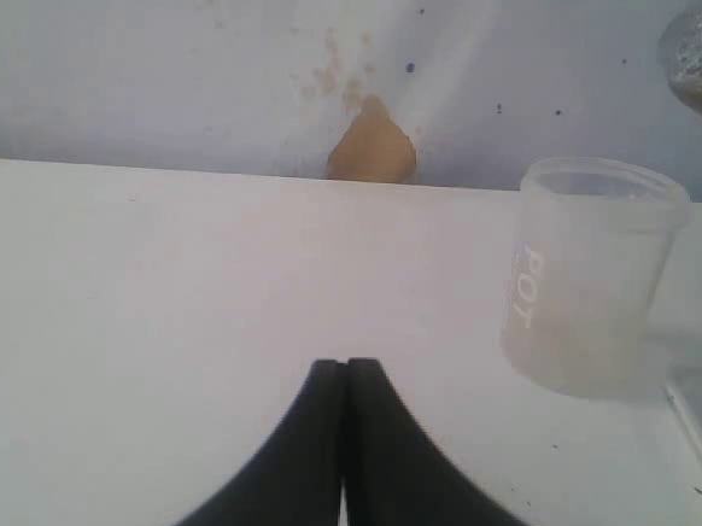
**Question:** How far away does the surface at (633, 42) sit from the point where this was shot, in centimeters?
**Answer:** 59.7 cm.

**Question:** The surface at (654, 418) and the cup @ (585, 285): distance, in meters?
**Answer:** 0.100 m.

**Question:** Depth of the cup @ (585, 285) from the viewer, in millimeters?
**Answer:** 371 mm.

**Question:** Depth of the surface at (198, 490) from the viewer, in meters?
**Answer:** 0.328 m.

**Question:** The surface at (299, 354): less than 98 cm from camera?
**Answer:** Yes.

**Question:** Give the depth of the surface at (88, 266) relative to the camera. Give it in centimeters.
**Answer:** 48.7 cm.

